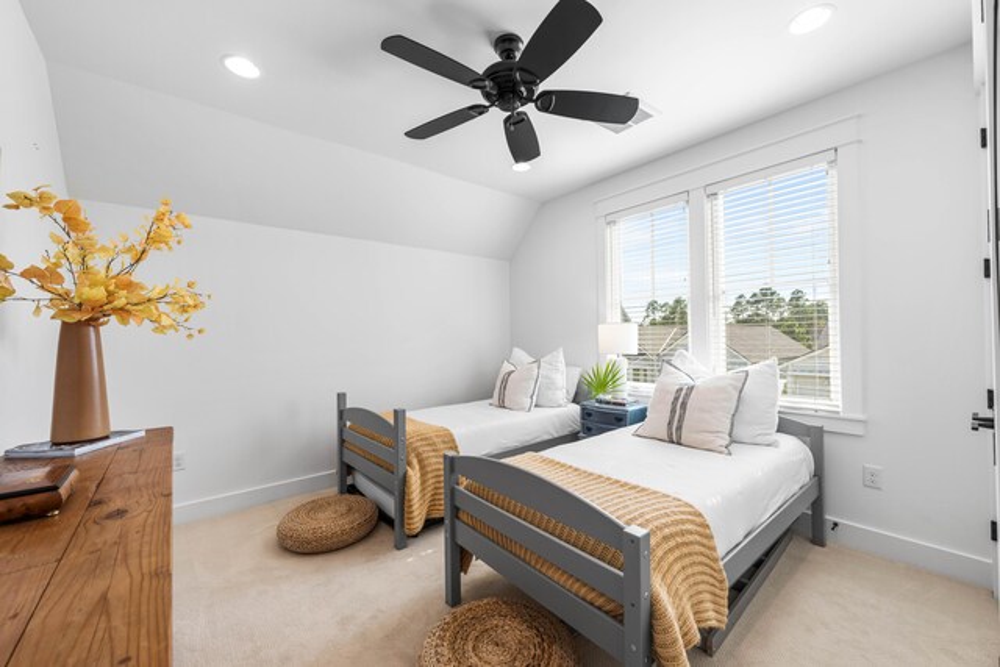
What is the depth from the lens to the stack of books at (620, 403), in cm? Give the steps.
Opposite edges: (593, 400), (642, 405)
True span across the line of sight ~ 38.5 cm
Span in the image = sqrt((642 - 593)**2 + (405 - 400)**2) = 49 px
Focal length ~ 430 px
Depth = focal length * true span / span in the image = 430 * 38.5 / 49 = 337.9 cm
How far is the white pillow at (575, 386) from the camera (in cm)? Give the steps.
Opposite edges: (574, 365), (573, 402)
True span across the line of sight ~ 34.0 cm
Span in the image = sqrt((574 - 573)**2 + (402 - 365)**2) = 37 px
Depth = focal length * true span / span in the image = 430 * 34.0 / 37 = 395.1 cm
